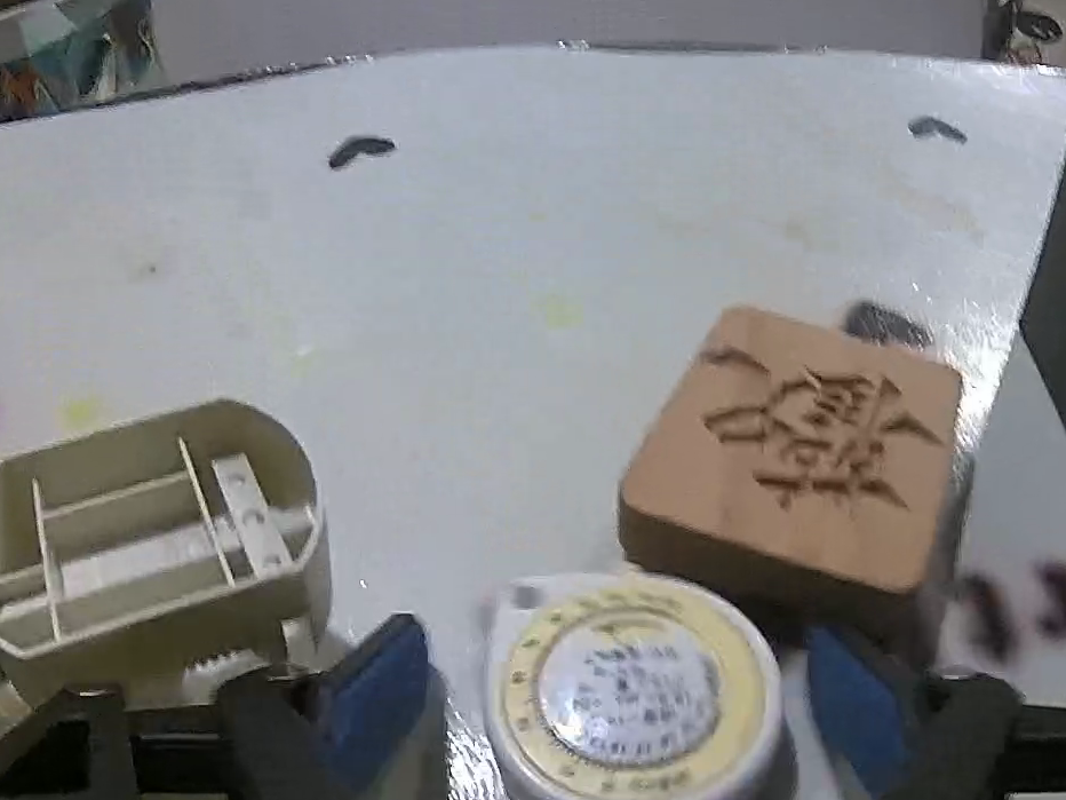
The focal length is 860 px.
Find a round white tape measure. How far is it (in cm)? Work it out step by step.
Pixel: (629, 691)
Edges: (487, 714), (780, 714)
Apparent size = 780 − 487 = 293 px
Physical size ≈ 4.7 cm
Distance from the camera = focal length × physical size ÷ apparent size = 860 × 4.7 ÷ 293 = 13.8 cm
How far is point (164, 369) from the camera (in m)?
0.224
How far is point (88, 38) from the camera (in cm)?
73.8
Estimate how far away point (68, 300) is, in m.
0.251
